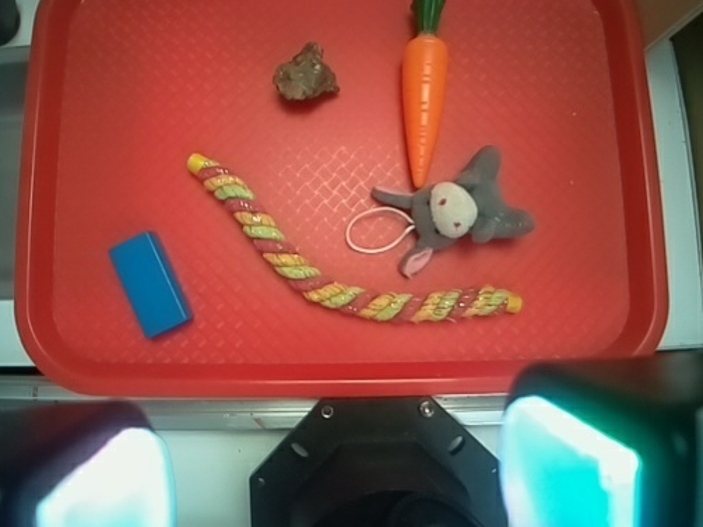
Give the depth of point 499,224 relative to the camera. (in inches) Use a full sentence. In camera coordinates, point 499,224 has a depth of 10.7 in.
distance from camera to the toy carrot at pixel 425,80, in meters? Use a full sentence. Measured from the camera, the toy carrot at pixel 425,80 is 0.281 m away.
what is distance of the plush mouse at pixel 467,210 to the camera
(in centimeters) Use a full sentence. The camera sees the plush mouse at pixel 467,210 at a depth of 26.0 cm.
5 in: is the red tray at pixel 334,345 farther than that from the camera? Yep.
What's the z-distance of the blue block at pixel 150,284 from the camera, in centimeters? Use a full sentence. The blue block at pixel 150,284 has a depth from the camera of 27.8 cm.
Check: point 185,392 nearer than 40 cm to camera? Yep.
